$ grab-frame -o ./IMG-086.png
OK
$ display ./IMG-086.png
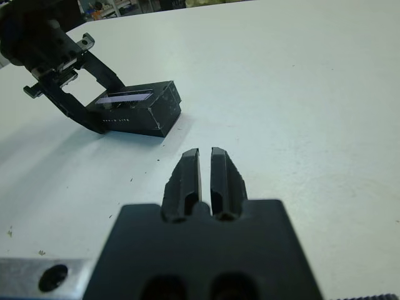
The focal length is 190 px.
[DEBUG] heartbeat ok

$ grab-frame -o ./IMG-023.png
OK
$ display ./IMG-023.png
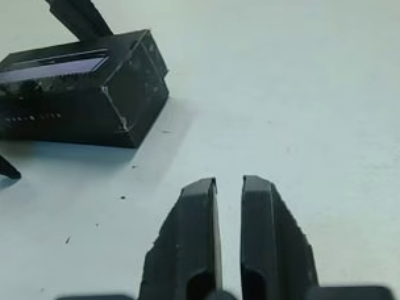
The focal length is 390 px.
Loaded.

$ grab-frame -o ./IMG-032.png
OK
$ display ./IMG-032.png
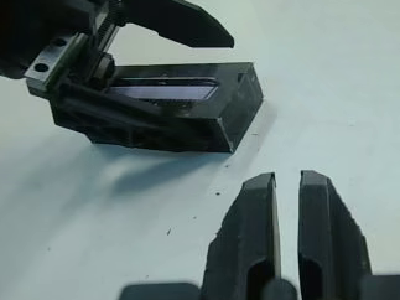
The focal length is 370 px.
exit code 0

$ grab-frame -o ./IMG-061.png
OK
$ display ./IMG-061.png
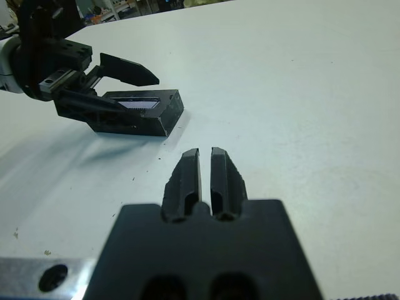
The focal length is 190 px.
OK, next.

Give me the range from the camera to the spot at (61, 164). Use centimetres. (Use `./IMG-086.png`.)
The camera is 21.0 cm from the spot at (61, 164).

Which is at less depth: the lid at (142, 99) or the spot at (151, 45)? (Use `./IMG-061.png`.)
The lid at (142, 99) sits closer.

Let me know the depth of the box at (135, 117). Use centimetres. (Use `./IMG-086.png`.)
Looks like 20.2 cm.

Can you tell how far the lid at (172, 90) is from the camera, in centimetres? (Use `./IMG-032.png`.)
The depth is 24.6 cm.

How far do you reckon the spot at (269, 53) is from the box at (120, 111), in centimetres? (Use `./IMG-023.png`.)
My estimate is 10.8 cm.

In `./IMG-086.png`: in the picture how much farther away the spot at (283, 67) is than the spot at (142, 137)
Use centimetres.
The spot at (283, 67) is 4.7 cm farther back.

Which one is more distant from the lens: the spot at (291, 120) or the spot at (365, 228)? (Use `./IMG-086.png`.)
The spot at (291, 120) is further.

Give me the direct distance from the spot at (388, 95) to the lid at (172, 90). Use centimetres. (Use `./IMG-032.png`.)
It comes to 13.1 cm.

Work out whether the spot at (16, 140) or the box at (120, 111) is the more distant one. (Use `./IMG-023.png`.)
The spot at (16, 140) lies farther out.

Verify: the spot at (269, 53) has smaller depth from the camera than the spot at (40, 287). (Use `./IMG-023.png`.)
No

